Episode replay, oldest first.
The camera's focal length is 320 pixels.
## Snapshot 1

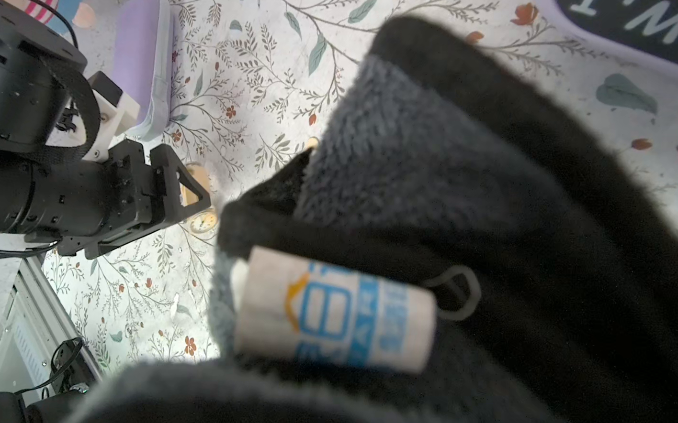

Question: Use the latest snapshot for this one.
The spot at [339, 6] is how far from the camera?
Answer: The camera is separated from the spot at [339, 6] by 31.1 cm.

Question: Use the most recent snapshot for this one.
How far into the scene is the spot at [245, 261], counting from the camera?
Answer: The scene depth at the spot at [245, 261] is 6.0 cm.

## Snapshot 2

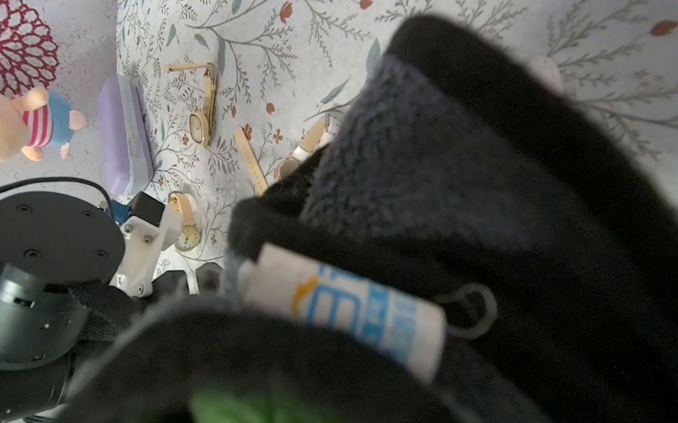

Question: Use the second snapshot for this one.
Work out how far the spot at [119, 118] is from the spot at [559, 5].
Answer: Measured point to point, the spot at [119, 118] and the spot at [559, 5] are 49.6 cm apart.

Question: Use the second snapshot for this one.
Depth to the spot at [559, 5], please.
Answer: The distance from the camera to the spot at [559, 5] is 16.3 cm.

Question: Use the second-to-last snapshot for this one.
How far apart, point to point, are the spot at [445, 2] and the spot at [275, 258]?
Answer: The straight-line distance between the spot at [445, 2] and the spot at [275, 258] is 28.9 cm.

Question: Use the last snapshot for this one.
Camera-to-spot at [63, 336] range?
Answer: Relative to the camera, the spot at [63, 336] sits at a depth of 14.6 cm.

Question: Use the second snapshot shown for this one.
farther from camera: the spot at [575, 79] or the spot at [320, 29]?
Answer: Comparing the spot at [575, 79] with the spot at [320, 29], the object at greater depth is the spot at [320, 29].

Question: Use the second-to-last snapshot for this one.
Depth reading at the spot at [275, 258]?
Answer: Looking through the camera, the spot at [275, 258] is about 5.9 cm away.

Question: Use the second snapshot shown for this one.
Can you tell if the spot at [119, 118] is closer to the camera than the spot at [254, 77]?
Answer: nope

